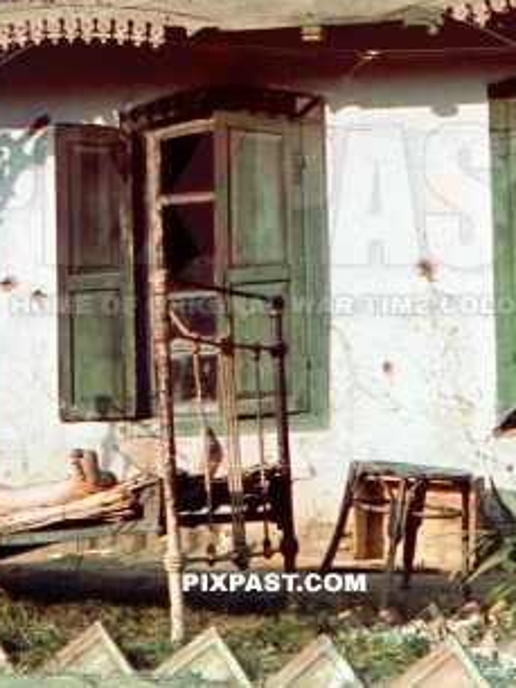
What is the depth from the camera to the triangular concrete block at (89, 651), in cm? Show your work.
Edges: (43, 668), (133, 668)
Real size parallel to the image plane ≈ 29.2 cm
Apparent size = 133 - 43 = 90 px
Focal length ≈ 1620 px
Distance = focal length * real size / apparent size = 1620 * 29.2 / 90 = 525.6 cm
